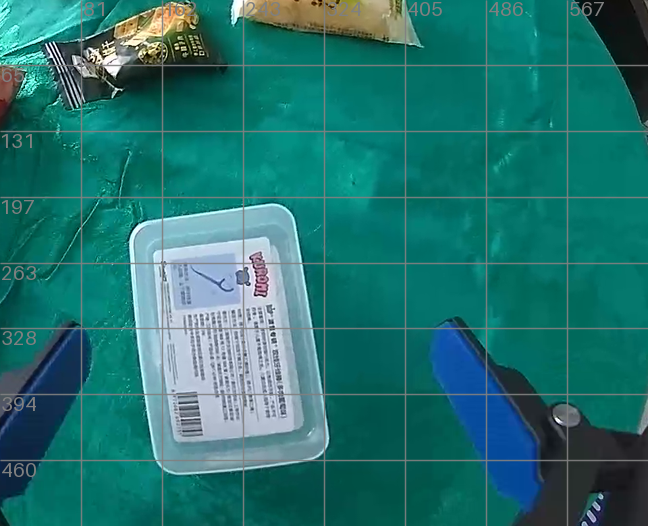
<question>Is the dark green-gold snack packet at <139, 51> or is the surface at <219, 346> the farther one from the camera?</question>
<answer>The dark green-gold snack packet at <139, 51>.</answer>
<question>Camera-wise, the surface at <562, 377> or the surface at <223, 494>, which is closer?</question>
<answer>The surface at <223, 494>.</answer>
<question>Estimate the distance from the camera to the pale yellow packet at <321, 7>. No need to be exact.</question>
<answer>178 millimetres.</answer>
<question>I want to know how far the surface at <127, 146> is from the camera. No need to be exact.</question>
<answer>168 millimetres.</answer>
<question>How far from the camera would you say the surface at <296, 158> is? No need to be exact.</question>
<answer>176 millimetres.</answer>
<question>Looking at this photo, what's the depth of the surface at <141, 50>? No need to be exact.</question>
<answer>160 millimetres.</answer>
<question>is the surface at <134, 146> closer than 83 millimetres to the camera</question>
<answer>No.</answer>
